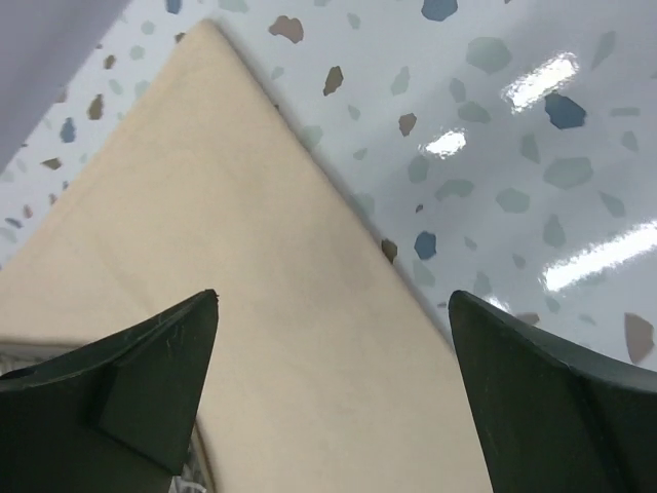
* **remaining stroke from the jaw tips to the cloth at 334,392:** 1.6 centimeters.
